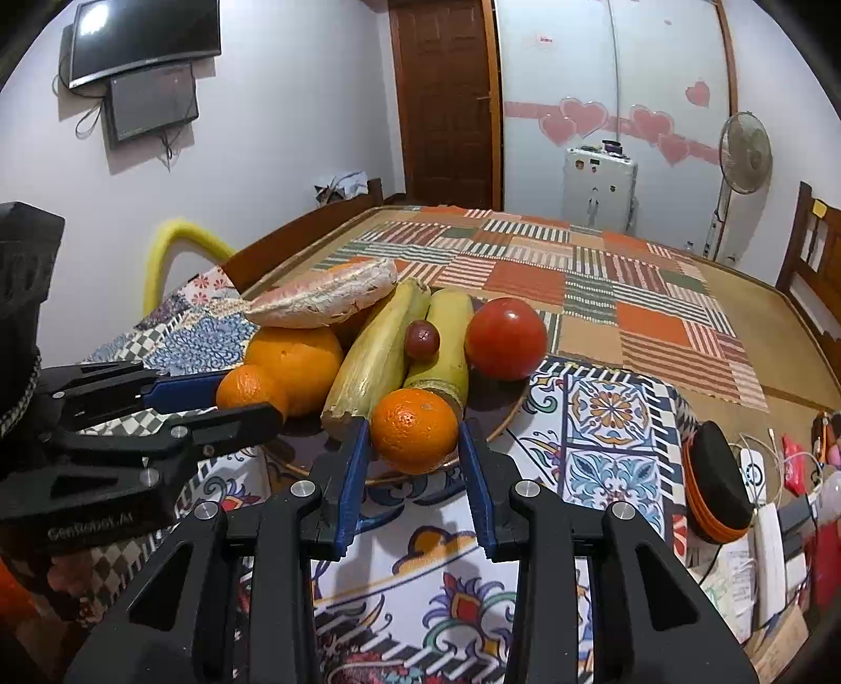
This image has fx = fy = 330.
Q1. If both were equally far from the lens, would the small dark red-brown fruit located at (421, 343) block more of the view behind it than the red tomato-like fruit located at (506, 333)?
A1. no

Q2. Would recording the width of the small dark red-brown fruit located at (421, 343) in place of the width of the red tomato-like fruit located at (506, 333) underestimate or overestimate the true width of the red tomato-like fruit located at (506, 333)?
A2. underestimate

